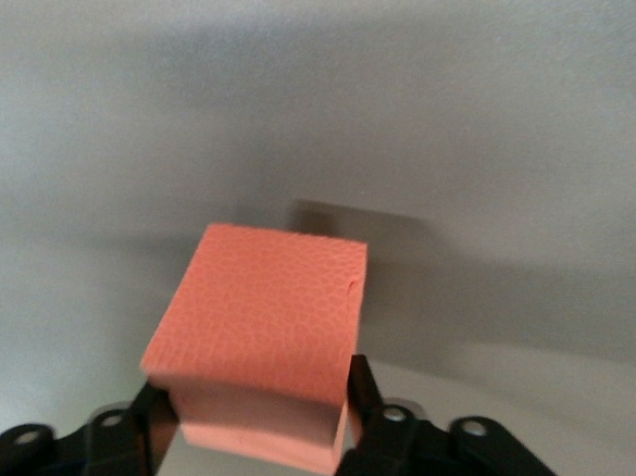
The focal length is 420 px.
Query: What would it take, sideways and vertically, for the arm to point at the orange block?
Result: 0.2 cm left, 2.5 cm up
